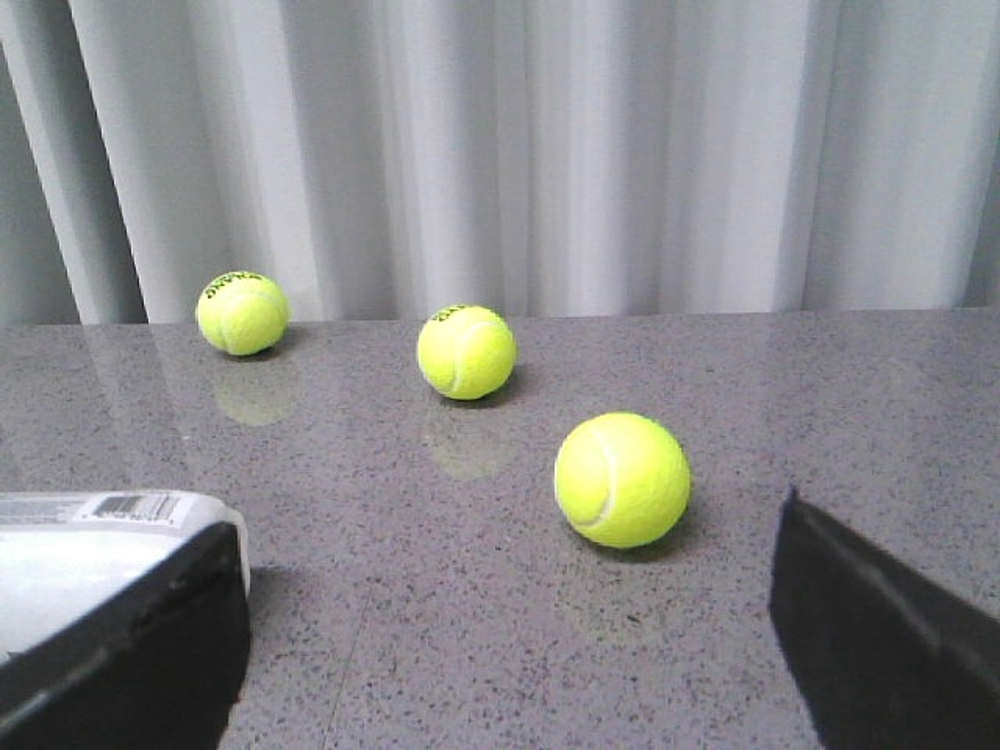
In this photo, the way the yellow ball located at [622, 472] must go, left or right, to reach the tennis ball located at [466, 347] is left.
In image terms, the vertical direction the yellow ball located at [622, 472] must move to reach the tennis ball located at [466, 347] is up.
